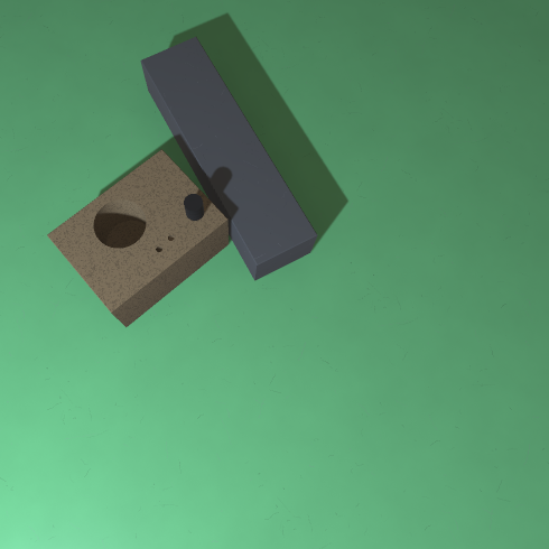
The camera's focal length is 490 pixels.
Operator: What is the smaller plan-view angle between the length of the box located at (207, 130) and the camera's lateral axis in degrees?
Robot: 61°
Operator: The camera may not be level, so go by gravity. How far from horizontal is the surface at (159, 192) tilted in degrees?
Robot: 0°
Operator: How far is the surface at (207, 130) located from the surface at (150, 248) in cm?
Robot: 13 cm
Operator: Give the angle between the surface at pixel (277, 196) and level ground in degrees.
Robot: 0°
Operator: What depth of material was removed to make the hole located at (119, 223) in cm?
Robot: 4 cm
